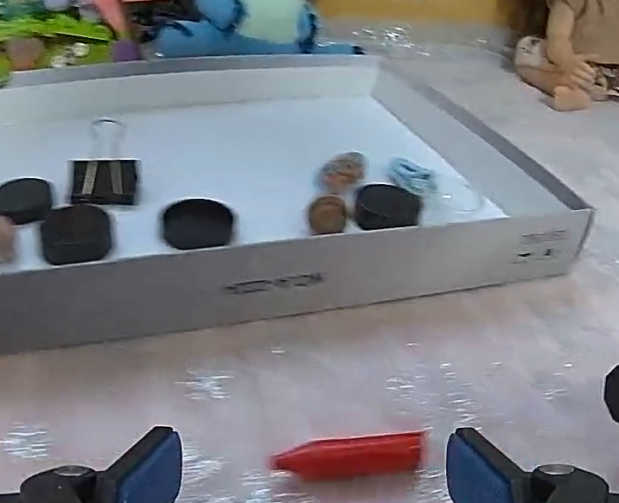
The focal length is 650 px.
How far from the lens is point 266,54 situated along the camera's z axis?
46.1 centimetres

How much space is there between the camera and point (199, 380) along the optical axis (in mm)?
210

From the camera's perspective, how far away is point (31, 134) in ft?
1.175

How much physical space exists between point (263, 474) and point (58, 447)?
63 mm

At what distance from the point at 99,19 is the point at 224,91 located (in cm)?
11.2

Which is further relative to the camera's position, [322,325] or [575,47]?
[575,47]

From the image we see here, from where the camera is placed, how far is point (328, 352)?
0.229 m

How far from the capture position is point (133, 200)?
0.973 feet

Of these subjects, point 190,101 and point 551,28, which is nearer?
point 190,101

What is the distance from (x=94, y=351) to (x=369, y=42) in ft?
1.443

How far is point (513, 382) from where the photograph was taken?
22.5cm

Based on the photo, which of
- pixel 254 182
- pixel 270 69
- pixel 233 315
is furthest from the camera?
pixel 270 69

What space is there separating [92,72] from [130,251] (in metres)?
0.173

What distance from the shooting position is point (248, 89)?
1.393 ft

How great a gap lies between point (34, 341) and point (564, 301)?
0.220 m

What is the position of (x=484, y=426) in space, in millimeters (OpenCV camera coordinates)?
(59, 58, 206)

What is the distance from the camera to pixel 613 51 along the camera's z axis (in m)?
0.561

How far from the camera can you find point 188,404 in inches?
7.89

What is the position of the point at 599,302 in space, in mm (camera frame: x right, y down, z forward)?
(133, 22, 275)

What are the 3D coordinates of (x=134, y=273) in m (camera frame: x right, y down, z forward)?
(-0.057, 0.007, 0.205)

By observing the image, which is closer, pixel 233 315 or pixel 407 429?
pixel 407 429

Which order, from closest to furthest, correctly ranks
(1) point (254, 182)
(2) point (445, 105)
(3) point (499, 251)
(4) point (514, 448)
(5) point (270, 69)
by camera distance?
(4) point (514, 448)
(3) point (499, 251)
(1) point (254, 182)
(2) point (445, 105)
(5) point (270, 69)

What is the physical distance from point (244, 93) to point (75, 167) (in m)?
0.161
